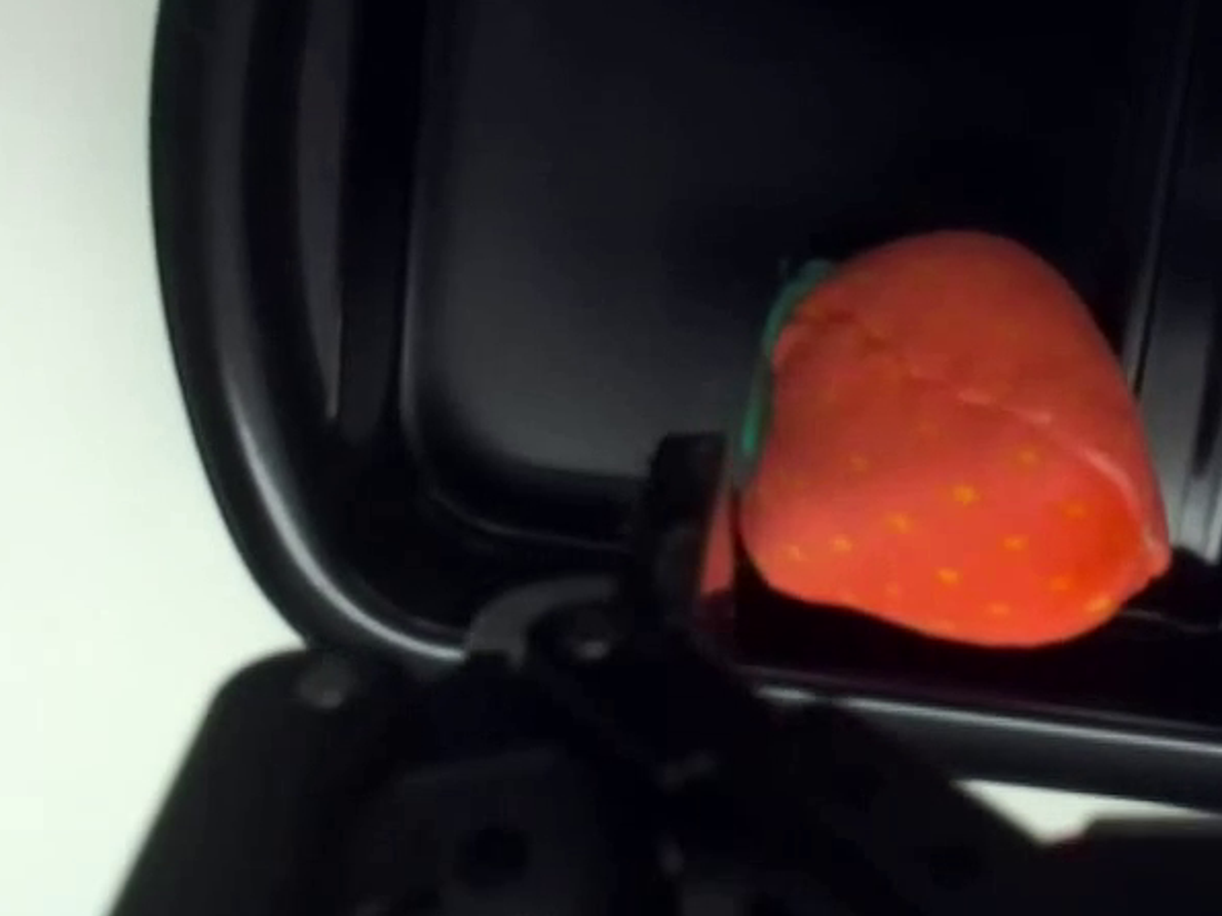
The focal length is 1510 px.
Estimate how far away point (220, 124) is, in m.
0.19
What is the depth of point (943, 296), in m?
0.18
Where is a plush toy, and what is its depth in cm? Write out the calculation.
Location: (945, 459)
Edge pixels: (953, 233), (953, 639)
Span in pixels = 639 - 233 = 406 px
Physical span: about 5.0 cm
Distance from the camera = focal length * physical span / span in pixels = 1510 * 5.0 / 406 = 18.6 cm
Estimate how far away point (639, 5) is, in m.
0.21
